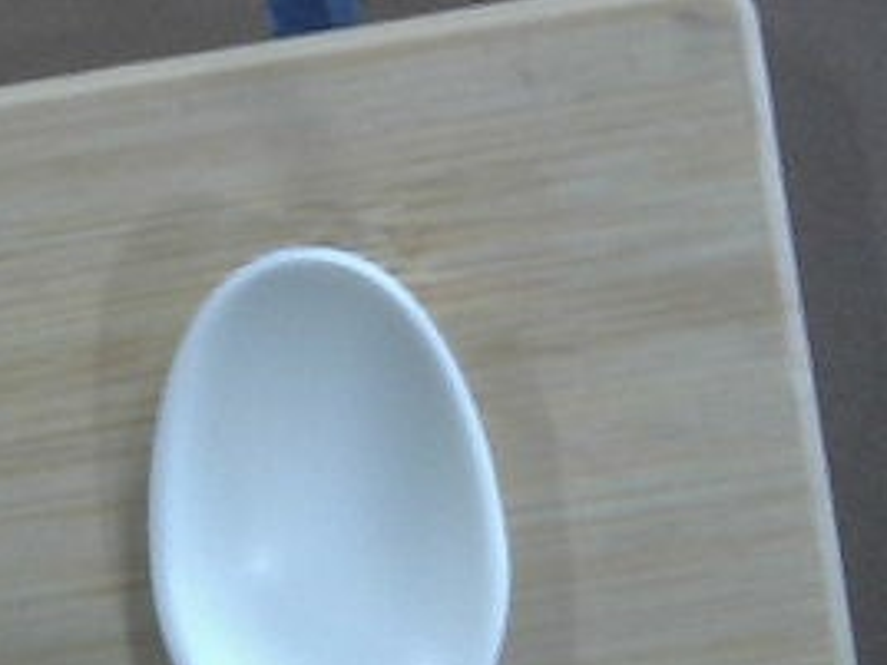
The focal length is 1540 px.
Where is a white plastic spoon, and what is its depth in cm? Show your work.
Location: (326, 491)
Edges: (163, 625), (504, 625)
Span in the image = 504 - 163 = 341 px
Actual span ≈ 3.2 cm
Distance from the camera = focal length * actual span / span in the image = 1540 * 3.2 / 341 = 14.5 cm
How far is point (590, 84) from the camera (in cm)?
15.1
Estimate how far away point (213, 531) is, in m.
0.145
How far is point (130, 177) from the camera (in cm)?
15.1
